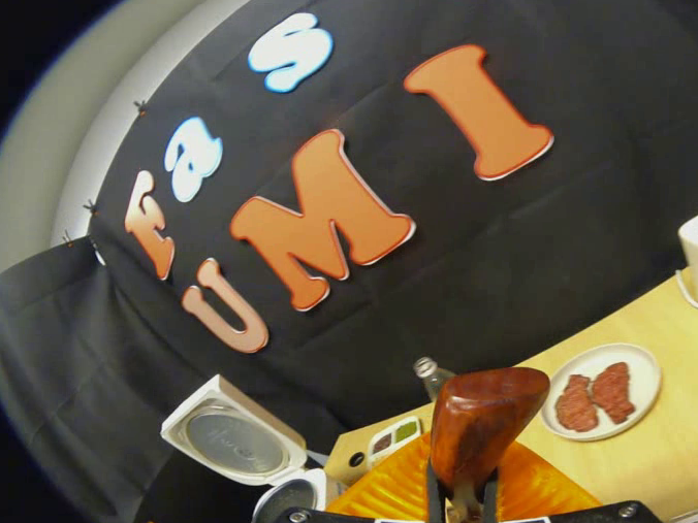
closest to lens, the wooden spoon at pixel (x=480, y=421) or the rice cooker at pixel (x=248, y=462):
wooden spoon
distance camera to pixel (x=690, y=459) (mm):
143
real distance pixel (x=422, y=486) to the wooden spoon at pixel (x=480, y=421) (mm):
40
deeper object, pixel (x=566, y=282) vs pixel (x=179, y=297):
pixel (x=179, y=297)
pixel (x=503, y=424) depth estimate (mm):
72
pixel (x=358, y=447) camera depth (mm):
779
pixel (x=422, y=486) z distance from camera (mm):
84
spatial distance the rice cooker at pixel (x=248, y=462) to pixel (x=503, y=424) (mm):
690
